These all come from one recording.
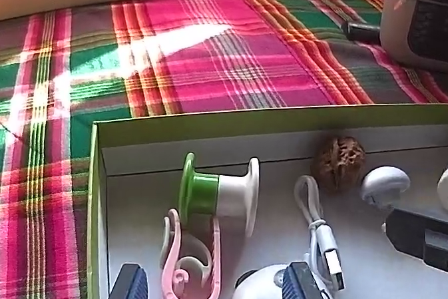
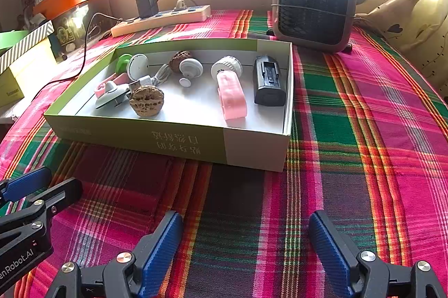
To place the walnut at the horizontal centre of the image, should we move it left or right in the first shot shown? Left.
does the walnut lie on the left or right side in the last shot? Left.
